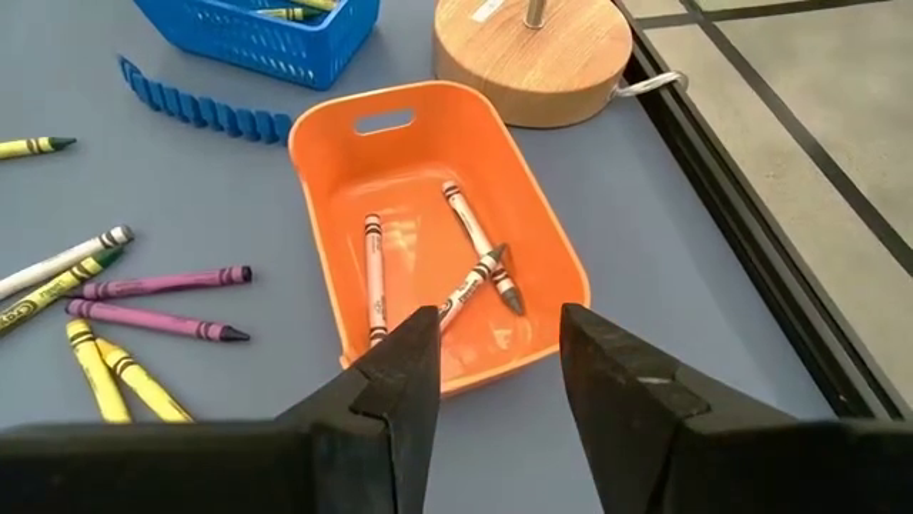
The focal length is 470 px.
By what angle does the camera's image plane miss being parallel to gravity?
About 60°
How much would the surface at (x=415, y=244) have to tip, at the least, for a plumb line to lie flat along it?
About 89°
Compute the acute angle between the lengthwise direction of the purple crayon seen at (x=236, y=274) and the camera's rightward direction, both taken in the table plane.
About 9°
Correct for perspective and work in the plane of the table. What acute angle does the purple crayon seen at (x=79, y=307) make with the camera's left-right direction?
About 9°
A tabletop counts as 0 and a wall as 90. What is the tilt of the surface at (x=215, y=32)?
About 81°
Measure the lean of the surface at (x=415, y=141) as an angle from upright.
About 11°
